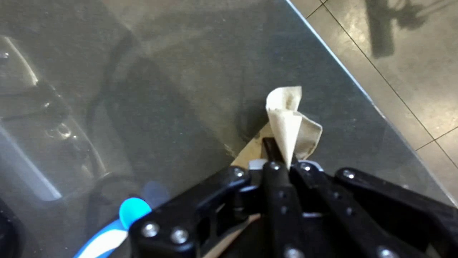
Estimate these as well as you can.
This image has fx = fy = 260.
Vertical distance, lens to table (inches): 6.6
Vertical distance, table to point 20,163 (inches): 0.0
